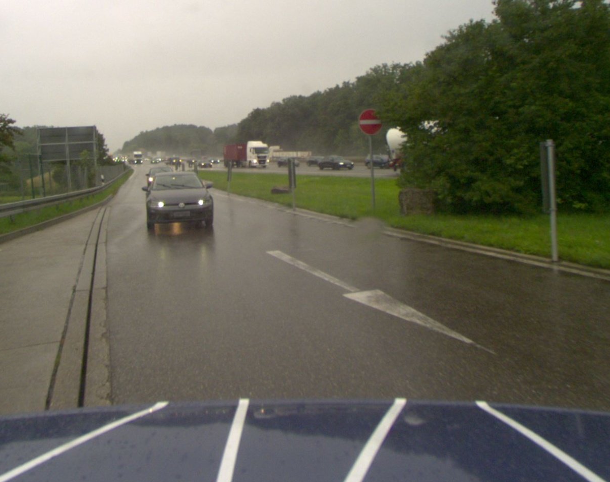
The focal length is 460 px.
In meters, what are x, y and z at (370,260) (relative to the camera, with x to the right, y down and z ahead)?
(1.03, 0.28, 8.03)

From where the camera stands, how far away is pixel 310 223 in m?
12.5

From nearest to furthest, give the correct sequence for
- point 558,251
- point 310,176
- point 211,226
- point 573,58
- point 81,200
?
point 558,251
point 573,58
point 211,226
point 81,200
point 310,176

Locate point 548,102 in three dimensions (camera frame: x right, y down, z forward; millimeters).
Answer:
(4989, -2920, 10058)

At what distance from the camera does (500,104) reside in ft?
34.6

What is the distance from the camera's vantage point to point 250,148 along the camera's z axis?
6593cm

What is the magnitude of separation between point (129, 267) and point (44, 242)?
4.35m

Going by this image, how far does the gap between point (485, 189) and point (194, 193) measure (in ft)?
22.8

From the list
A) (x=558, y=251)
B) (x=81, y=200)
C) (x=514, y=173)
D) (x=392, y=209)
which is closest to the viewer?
(x=558, y=251)

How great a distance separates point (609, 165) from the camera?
1042 centimetres

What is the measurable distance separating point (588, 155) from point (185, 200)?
348 inches

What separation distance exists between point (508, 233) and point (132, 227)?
941cm

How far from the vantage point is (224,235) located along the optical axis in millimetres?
11126

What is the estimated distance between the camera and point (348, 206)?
625 inches

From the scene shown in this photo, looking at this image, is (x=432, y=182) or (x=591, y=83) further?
(x=432, y=182)

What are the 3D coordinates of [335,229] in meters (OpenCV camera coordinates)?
(0.66, -0.32, 11.49)

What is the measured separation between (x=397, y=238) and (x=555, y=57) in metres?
5.05

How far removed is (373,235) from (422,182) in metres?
2.91

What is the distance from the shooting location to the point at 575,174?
10.1 metres

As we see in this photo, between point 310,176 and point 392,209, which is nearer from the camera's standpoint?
point 392,209

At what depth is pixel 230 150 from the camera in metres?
74.0

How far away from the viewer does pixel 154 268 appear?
7754mm

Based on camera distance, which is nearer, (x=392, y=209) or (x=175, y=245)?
(x=175, y=245)
